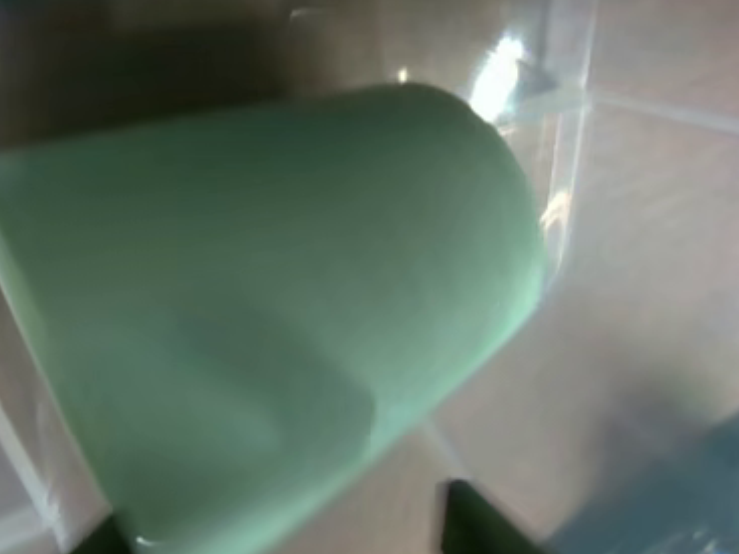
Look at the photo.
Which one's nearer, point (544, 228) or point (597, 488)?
Point (544, 228).
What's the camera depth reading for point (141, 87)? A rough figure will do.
5 inches.
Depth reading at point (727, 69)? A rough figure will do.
9 inches.
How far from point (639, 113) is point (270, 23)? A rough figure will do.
5 inches.
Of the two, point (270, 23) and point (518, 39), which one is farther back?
Point (518, 39).
